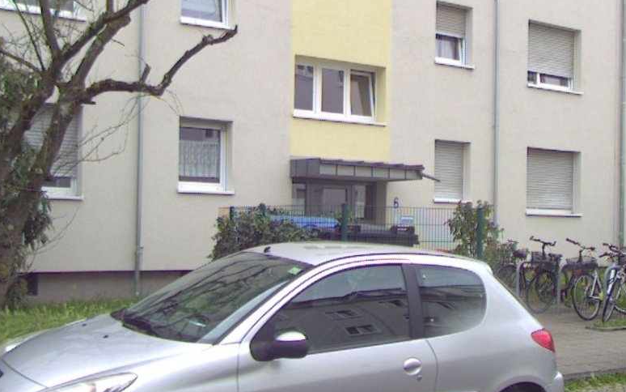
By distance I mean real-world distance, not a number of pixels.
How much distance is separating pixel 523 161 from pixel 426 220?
3336mm

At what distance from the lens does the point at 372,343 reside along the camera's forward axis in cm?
462

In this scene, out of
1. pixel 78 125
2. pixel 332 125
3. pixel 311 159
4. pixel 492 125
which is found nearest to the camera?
pixel 78 125

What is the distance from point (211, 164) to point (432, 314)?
9.12 meters

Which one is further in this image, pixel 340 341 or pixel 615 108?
pixel 615 108

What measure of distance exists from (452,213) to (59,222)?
8.13m

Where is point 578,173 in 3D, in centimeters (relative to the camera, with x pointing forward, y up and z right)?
(1910, 50, 622)

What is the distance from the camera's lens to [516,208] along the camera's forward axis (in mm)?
17972

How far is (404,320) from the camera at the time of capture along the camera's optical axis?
4778 millimetres

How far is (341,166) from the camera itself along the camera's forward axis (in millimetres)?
14139

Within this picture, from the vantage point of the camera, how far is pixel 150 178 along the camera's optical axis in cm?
1323

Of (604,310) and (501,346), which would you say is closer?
(501,346)

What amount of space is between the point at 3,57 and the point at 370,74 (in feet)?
25.8

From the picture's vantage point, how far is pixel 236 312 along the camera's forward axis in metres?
4.26

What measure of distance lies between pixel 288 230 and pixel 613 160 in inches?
499

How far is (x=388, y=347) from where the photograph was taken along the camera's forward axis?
182 inches

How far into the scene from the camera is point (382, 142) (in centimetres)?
1592

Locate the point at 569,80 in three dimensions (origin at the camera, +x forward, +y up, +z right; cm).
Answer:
(1919, 260, 603)

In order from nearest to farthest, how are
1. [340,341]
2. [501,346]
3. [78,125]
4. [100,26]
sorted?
1. [340,341]
2. [501,346]
3. [100,26]
4. [78,125]

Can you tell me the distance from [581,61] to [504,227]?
178 inches

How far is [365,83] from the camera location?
1622cm

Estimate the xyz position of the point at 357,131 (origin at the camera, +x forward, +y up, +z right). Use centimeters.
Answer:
(1559, 119, 86)

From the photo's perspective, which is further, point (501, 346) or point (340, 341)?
point (501, 346)
